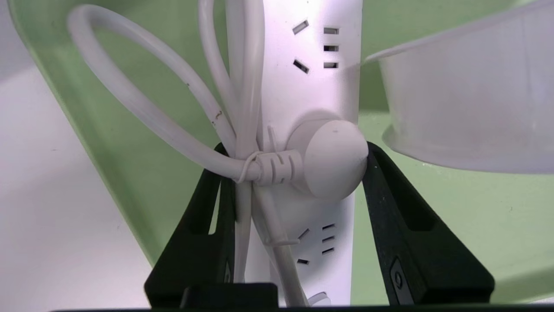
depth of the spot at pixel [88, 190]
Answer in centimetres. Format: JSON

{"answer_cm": 17.4}

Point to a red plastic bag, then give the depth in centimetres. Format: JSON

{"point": null, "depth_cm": null}

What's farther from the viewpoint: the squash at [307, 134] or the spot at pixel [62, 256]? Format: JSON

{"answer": null}

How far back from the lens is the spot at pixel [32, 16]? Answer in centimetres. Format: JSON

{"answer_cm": 14.5}

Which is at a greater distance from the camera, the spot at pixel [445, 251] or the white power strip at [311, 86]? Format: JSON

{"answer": "white power strip at [311, 86]"}

